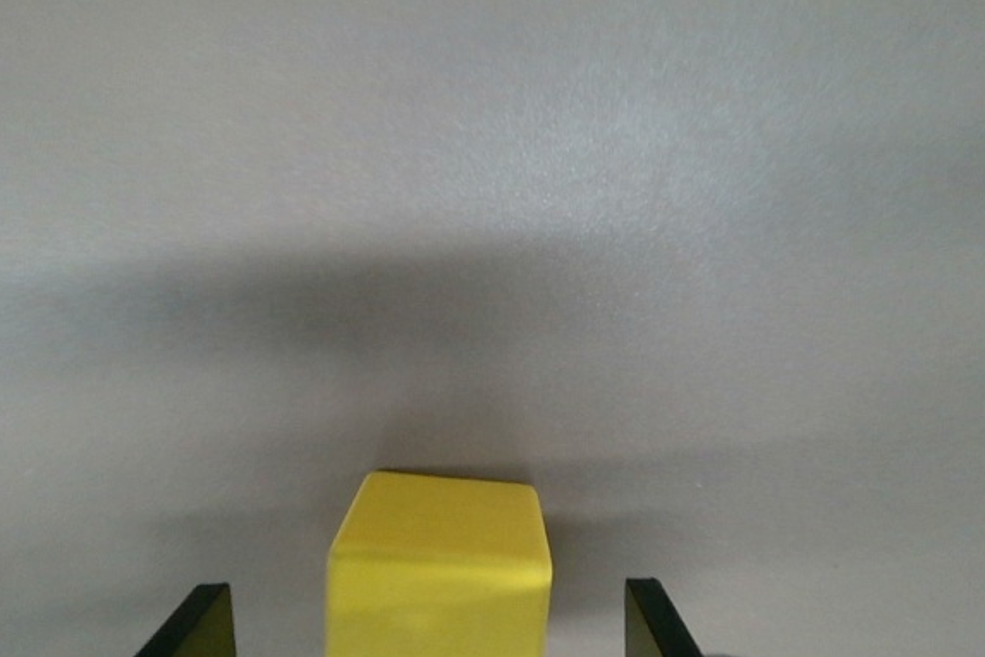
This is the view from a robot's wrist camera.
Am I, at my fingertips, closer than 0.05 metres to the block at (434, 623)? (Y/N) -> Y
